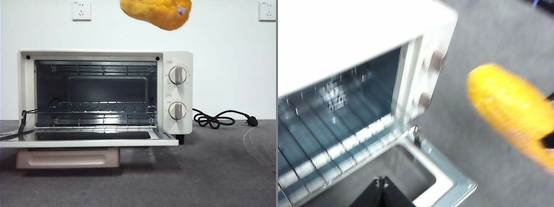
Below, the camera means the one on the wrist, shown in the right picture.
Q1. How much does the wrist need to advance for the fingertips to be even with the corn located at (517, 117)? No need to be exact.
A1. ~107 mm

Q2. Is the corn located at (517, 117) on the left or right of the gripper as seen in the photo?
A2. right

